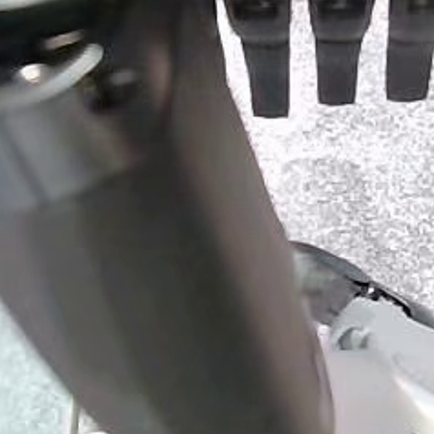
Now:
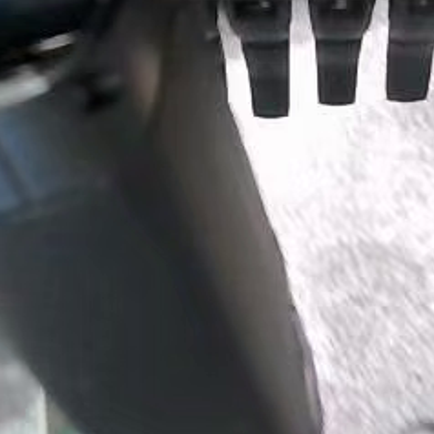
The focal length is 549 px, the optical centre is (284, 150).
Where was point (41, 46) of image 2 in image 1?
on the gripper
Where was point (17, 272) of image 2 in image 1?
on the gripper
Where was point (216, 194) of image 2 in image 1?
on the gripper
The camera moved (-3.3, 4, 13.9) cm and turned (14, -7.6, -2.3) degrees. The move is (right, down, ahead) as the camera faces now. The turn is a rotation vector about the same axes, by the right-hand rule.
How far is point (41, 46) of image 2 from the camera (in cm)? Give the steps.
Same point in image 1: it moves with the camera, so can't triangulate
Depth ~ 5.8 cm
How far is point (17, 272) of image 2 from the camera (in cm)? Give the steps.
Same point in image 1: it moves with the camera, so can't triangulate
Depth ~ 6.4 cm
